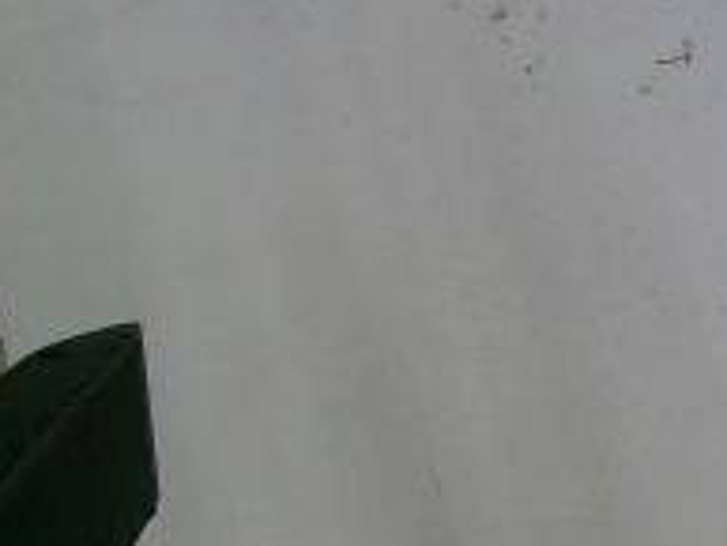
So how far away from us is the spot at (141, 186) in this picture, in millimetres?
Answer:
Approx. 271 mm.
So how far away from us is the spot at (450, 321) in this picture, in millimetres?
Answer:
Approx. 261 mm.
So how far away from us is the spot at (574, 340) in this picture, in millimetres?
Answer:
Approx. 260 mm.
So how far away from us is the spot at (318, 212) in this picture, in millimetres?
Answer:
Approx. 269 mm.
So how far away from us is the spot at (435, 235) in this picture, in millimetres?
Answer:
Approx. 268 mm.
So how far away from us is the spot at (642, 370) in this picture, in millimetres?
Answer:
Approx. 258 mm.
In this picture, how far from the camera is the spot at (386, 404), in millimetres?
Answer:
Approx. 254 mm.
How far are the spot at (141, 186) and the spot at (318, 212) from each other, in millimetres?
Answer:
Approx. 57 mm.
